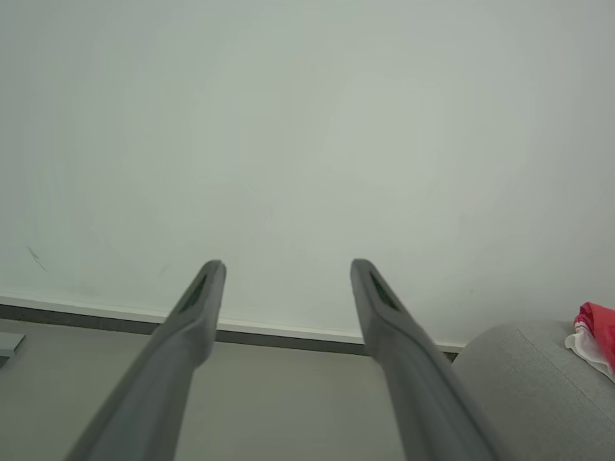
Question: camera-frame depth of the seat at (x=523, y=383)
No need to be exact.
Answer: around 50 centimeters

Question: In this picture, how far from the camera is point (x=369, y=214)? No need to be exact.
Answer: around 68 centimeters

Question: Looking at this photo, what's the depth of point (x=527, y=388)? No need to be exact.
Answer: around 49 centimeters

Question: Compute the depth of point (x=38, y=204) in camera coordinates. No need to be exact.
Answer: around 54 centimeters

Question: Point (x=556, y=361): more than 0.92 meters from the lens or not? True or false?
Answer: false

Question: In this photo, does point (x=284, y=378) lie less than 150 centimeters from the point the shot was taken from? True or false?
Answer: true

